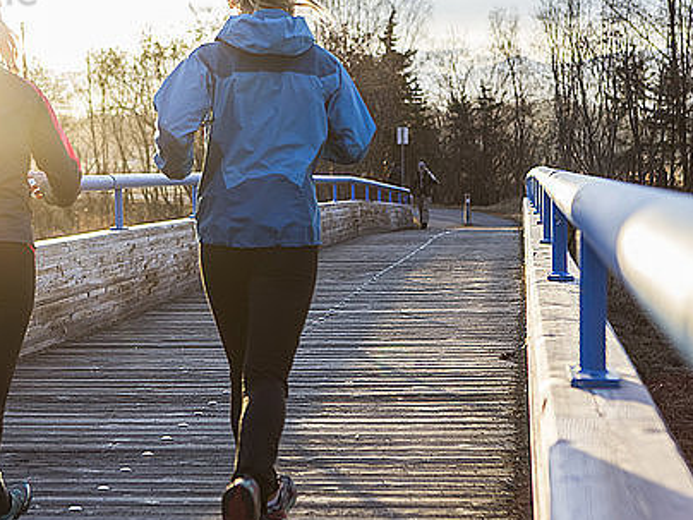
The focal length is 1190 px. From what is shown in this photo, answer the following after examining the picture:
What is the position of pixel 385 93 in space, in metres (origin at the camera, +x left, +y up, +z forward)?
(-1.52, 6.57, 47.06)

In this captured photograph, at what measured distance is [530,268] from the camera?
6551mm

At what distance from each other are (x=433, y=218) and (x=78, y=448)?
43.4 meters

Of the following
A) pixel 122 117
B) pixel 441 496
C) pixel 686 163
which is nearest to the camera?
pixel 441 496

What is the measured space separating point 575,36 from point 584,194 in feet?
136

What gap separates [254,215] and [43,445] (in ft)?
7.38

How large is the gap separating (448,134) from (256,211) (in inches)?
2808

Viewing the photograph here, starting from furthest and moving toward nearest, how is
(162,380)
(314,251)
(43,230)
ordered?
(43,230)
(162,380)
(314,251)

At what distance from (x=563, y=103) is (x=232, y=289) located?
4434cm

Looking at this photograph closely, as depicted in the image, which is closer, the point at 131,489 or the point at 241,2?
the point at 241,2

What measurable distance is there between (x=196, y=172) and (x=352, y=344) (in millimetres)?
4643

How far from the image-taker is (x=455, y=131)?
73396 mm

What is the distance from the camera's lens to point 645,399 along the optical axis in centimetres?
252

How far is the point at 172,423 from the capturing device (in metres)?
5.65

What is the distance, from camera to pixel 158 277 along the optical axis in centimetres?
1019

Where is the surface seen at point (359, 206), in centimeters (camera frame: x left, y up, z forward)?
(-24, 99, 2217)

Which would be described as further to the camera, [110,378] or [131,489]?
[110,378]

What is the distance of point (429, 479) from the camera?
4.54 meters

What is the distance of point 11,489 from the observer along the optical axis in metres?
3.93

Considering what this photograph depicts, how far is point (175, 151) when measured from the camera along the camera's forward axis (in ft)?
11.6

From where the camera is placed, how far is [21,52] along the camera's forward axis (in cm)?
384

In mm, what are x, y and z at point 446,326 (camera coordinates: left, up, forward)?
(-746, -498, 8847)
